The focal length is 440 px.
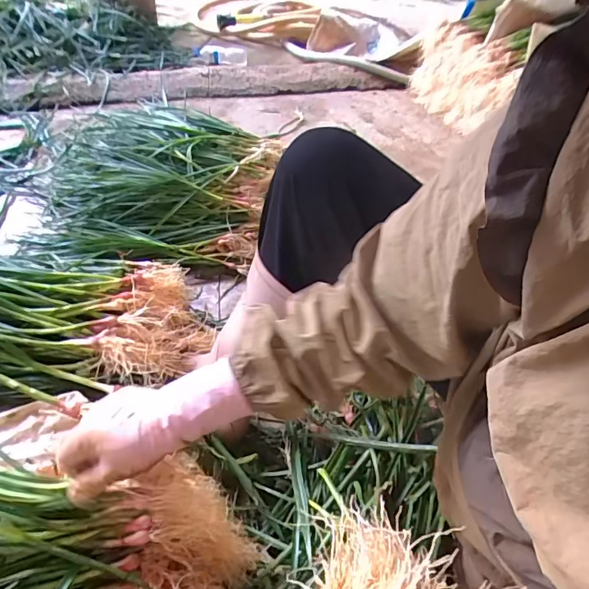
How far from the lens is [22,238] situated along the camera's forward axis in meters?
1.005

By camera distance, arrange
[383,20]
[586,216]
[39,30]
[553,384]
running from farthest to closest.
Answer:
[383,20], [39,30], [553,384], [586,216]

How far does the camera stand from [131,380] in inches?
26.24

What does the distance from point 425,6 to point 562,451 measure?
2.364m

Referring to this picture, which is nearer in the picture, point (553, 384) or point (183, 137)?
point (553, 384)

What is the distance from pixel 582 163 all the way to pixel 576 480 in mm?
161

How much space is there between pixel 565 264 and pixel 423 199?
0.144m

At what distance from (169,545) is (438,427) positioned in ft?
1.209

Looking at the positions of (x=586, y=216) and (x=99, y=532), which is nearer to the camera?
(x=586, y=216)

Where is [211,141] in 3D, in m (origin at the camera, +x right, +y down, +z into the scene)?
(-0.195, -0.358, 1.020)

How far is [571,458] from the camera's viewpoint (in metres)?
0.229

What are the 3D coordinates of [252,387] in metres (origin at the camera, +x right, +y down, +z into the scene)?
(-0.038, 0.084, 0.410)

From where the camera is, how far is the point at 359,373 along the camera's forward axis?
0.385 meters

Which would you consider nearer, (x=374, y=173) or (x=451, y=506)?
(x=451, y=506)

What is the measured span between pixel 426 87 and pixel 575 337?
1.575 m

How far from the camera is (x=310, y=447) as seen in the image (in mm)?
748

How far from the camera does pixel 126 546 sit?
495mm

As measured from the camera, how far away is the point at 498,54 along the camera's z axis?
129.6cm

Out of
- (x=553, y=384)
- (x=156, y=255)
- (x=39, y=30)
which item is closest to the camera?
(x=553, y=384)

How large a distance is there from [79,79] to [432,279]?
149.9cm

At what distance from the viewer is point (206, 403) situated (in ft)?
1.360

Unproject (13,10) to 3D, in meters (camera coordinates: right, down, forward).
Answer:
(-0.904, -0.915, 1.387)

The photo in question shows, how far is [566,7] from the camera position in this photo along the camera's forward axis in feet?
4.396
